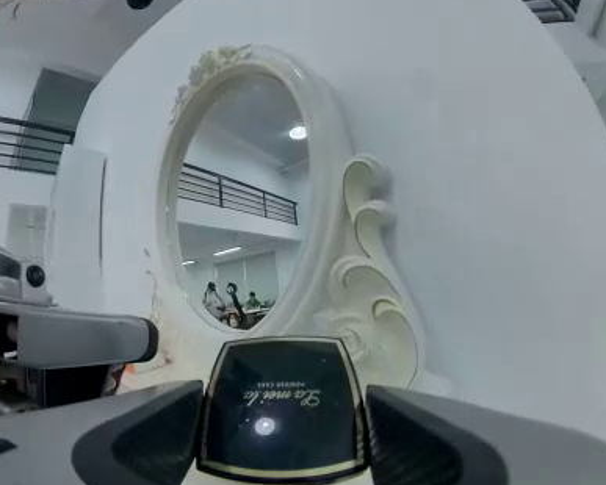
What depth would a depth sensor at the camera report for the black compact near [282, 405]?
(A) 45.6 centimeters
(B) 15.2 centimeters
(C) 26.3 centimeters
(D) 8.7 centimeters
D
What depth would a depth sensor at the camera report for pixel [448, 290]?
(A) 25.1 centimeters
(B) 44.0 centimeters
A
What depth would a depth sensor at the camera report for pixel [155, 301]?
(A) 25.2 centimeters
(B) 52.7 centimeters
B
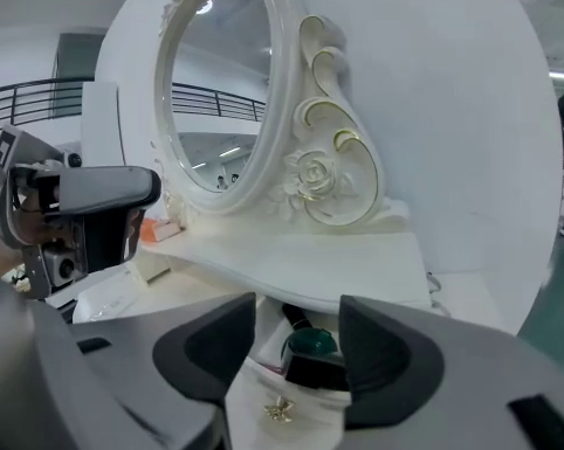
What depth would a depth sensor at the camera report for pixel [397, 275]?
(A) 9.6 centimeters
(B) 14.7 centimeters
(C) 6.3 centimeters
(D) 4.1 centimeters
B
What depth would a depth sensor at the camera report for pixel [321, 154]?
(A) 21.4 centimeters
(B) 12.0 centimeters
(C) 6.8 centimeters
A
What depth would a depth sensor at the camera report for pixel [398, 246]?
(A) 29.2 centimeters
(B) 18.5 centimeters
B
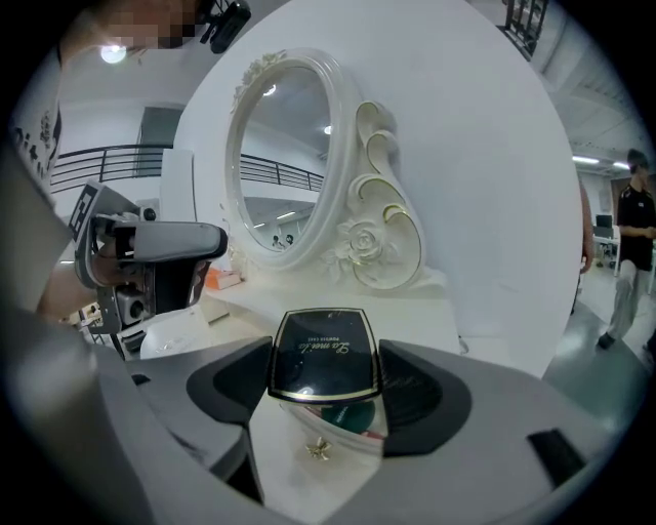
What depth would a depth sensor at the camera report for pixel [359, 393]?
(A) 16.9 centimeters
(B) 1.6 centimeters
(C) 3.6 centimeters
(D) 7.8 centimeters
D
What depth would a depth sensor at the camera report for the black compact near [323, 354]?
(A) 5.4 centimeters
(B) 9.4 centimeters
B
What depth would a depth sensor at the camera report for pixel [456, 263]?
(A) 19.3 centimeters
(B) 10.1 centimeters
A
